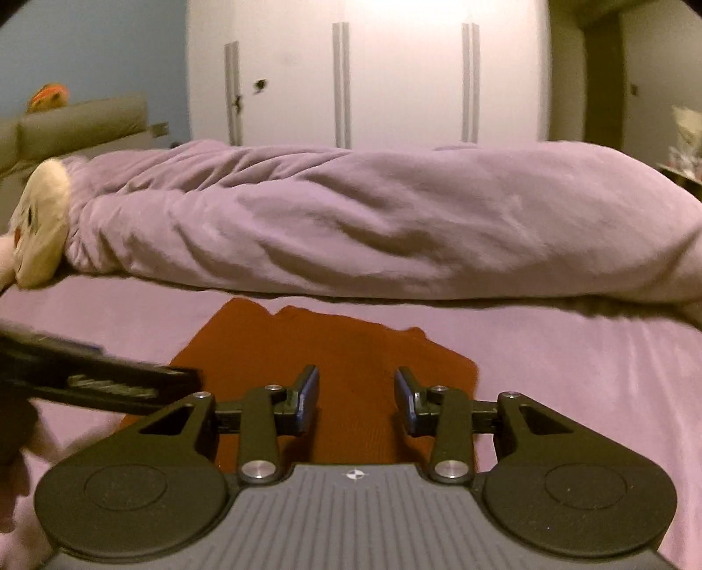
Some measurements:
Question: How far does the spot at x=244, y=230 lie from the point of view of this shot? Tell me briefly.
Answer: Close to 0.395 m.

Question: How far off is the spot at x=631, y=345 from whoever took this picture? Tell me briefly.
Answer: About 0.264 m.

Question: I'd like the distance from the camera to the spot at x=401, y=282. Tell me briefly.
Answer: It's about 0.357 m away.

Question: i need the depth for the spot at x=116, y=338
Tell me briefly.
Answer: 0.327 m or so.

Question: Need the farther of the spot at x=368, y=42 and the spot at x=632, y=274 from the camera. Tell me briefly.
Answer: The spot at x=368, y=42, it's more distant.

Question: Not the pixel distance, the real one: how far is the spot at x=522, y=175 from the spot at x=244, y=230? Tell me briefly.
Answer: About 0.344 m, straight-line.

Question: How far would I have to move to get from the spot at x=368, y=42 to the spot at x=116, y=338 in a straight line? Tell me briefly.
Answer: Around 2.035 m.

